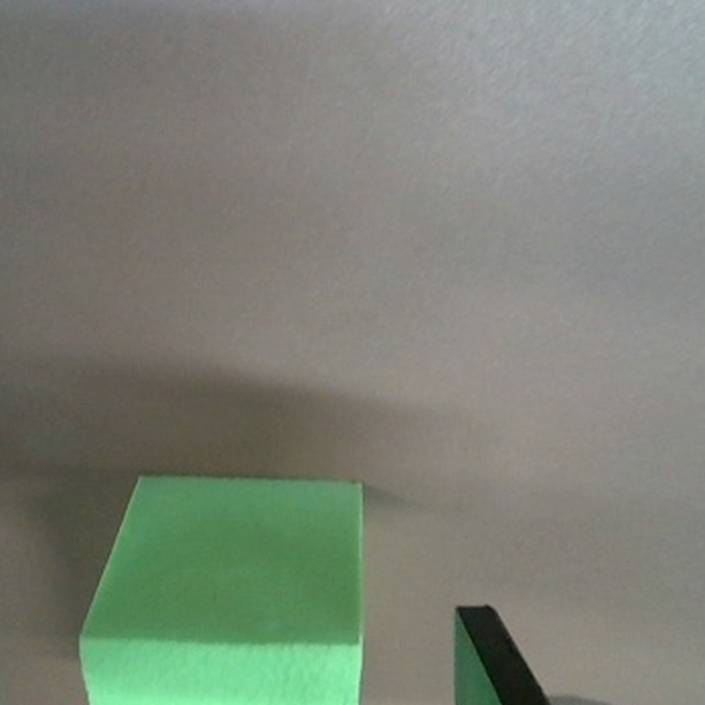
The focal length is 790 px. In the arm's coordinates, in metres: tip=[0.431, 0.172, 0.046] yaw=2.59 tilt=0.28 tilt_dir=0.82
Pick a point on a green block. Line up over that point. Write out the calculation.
Green block: at (221, 639)
Spot straight below the gripper: (227, 618)
Offset right in the image ≈ 0.000 m
Offset up in the image ≈ 0.006 m (as if seen from straight overhead; perspective puts the point's pixel below the landing spot)
Image right, in the arm's axes = (cos(yaw), sin(yaw)) = (cos(2.59), sin(2.59)) = (-0.852, 0.524)
Image up, in the arm's axes = (-sin(yaw), cos(yaw)) = (-0.524, -0.852)
Move = offset right × image right + offset up × image up = 0.000 × (-0.852, 0.524) + 0.006 × (-0.524, -0.852) = (-0.003, -0.005) m
New position = tip + move = (0.431, 0.172) + (-0.003, -0.005) = (0.428, 0.167) m
Length of the move = √((-0.003)² + (-0.005)²) = 0.006 m
Lined up before the move (within 0.02 m)? 0.006 < 0.02, so yes
